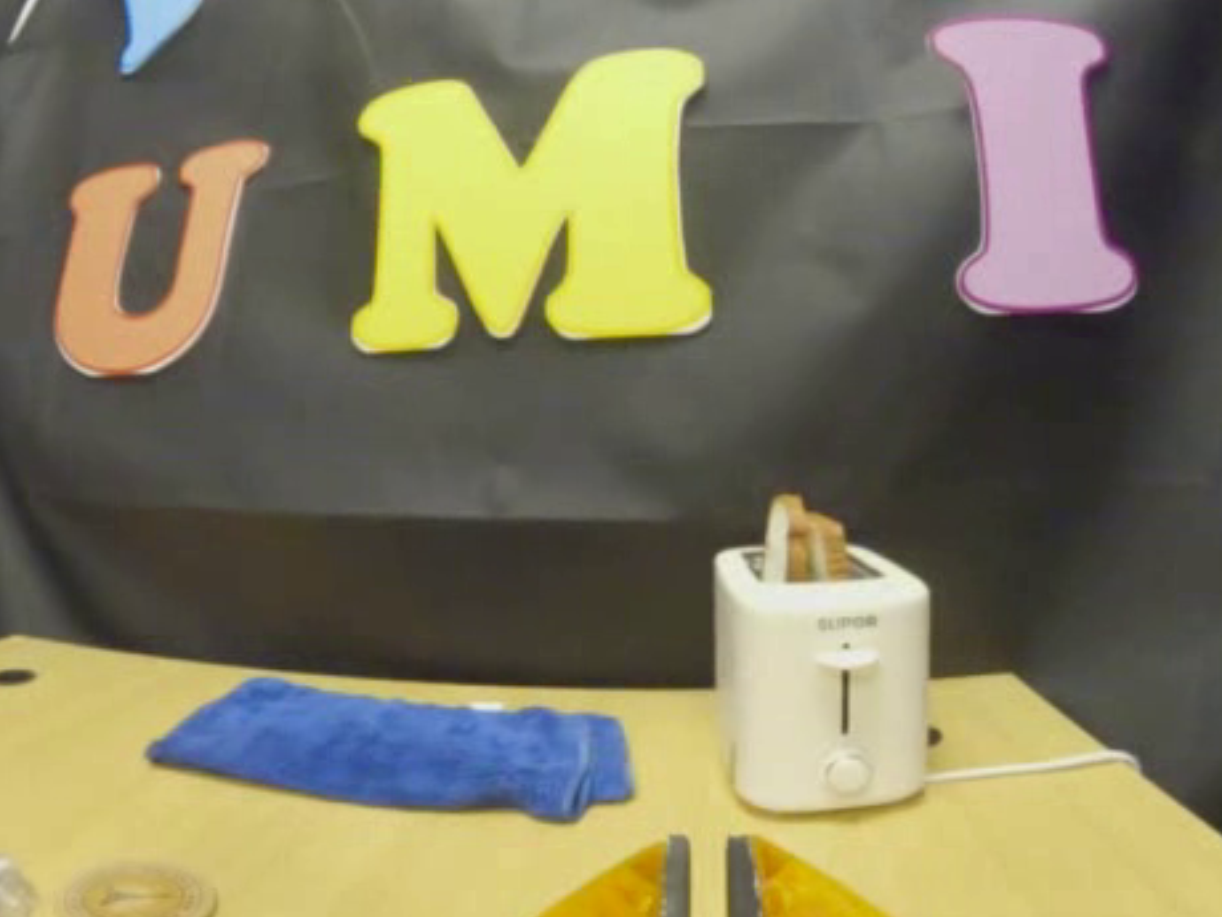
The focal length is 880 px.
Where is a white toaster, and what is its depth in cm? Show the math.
Location: (822, 647)
Edges: (715, 679), (925, 679)
Apparent size = 925 - 715 = 210 px
Physical size ~ 13.0 cm
Distance from the camera = focal length * physical size / apparent size = 880 * 13.0 / 210 = 54.5 cm
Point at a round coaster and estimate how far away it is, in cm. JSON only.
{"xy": [136, 899], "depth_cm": 37.0}
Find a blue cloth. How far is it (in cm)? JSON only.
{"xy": [383, 753], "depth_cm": 60.7}
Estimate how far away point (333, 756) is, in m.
0.598
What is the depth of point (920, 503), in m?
0.746
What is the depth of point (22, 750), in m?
0.557
